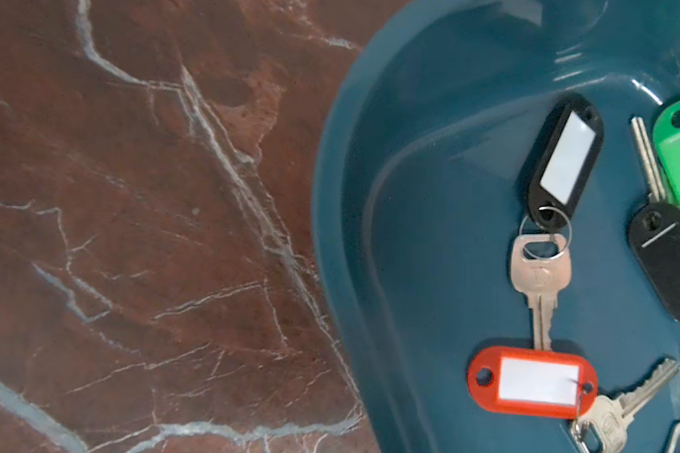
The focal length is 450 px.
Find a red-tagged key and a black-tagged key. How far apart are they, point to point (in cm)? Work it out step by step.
Red-tagged key: at (519, 383), depth ~ 16.1 cm
Black-tagged key: at (568, 145), depth ~ 16.5 cm
Gap in the image plane ~ 8.3 cm
Depth gap = 16.5 - 16.1 = 0.4 cm
Distance = sqrt(gap in the image plane**2 + depth gap**2) = sqrt(8.3**2 + 0.4**2) = 8.3 cm
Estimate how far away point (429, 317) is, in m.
0.16
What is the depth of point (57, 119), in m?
0.14
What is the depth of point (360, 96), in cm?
9.0
